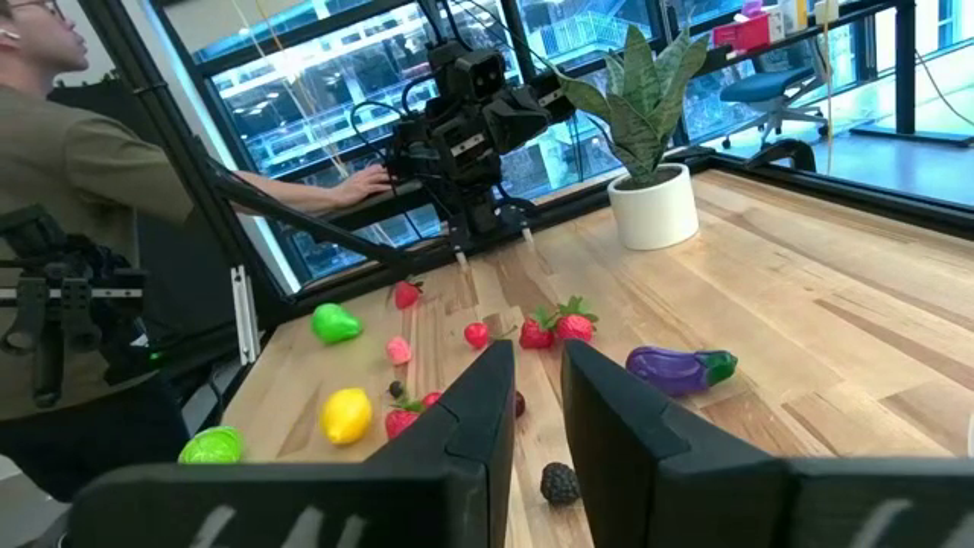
Tool frame: the purple eggplant near (x=681, y=373)'s up/down offset from the tool axis (metres)?
=> down 0.124 m
At what distance from the camera does the small dark berry near (x=559, y=480) appear (metres)?
=> 0.299 m
From the wrist camera view, how far is the lemon near (x=346, y=411) from the fingertips (metres)?
=> 0.358 m
how far in front of the tool tip is the purple eggplant near (x=681, y=373), along the approach
Give it in metres.
=> 0.195 m
Left or right of the claw is the purple eggplant near (x=681, y=373)?
=> right
With depth held fixed, what translation aligns the gripper with the small dark berry near (x=559, y=480) (metres)?
=> right 0.027 m and down 0.165 m
